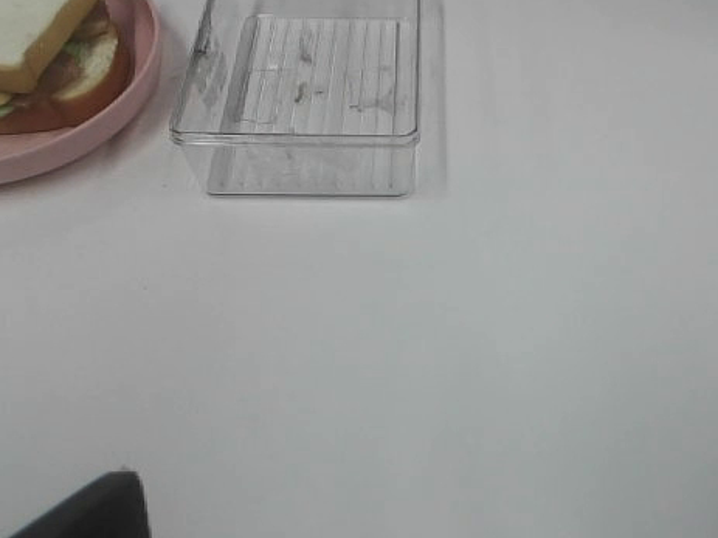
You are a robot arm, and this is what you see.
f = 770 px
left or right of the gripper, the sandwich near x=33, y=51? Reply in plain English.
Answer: In the photo, the sandwich near x=33, y=51 is found to the left of the gripper.
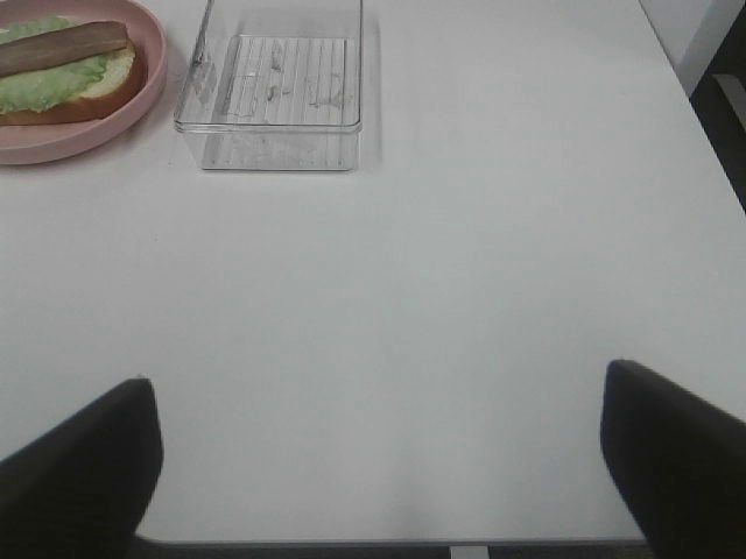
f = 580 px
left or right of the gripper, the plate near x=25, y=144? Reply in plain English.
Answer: In the photo, the plate near x=25, y=144 is found to the left of the gripper.
